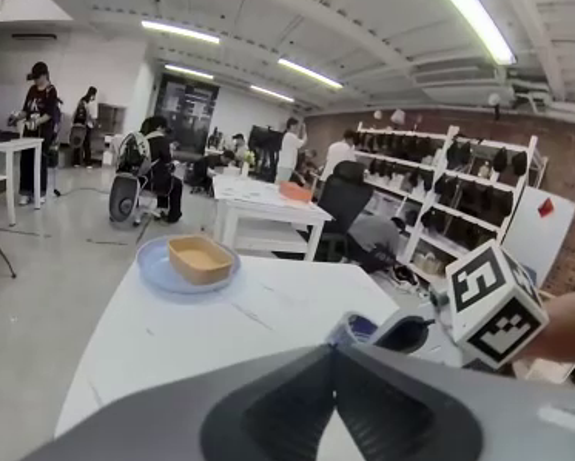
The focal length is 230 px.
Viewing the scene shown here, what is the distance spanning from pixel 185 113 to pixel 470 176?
5.749m

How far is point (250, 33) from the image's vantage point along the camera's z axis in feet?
10.668

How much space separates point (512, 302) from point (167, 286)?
1.777ft

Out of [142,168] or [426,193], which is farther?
[426,193]

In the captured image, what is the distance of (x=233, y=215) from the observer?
117.1cm

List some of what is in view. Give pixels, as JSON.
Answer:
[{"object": "tape", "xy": [358, 329]}]

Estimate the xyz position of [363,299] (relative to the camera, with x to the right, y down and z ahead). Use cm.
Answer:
(20.9, 19.7, 61.5)

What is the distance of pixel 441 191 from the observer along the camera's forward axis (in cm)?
235.8

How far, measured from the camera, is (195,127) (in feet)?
17.145

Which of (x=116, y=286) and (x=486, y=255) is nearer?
(x=486, y=255)

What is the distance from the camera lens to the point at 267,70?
4.631 metres

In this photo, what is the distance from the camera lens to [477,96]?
2.141m

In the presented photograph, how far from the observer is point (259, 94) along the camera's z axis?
5.171 m

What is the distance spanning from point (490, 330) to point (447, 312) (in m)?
0.059

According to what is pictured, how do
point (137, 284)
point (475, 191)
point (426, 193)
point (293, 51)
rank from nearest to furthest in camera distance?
point (137, 284) → point (475, 191) → point (426, 193) → point (293, 51)

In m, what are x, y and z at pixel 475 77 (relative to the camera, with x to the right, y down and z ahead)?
(2.148, -1.855, 1.914)

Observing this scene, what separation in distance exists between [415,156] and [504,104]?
137.8 cm

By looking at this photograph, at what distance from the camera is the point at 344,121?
15.407ft
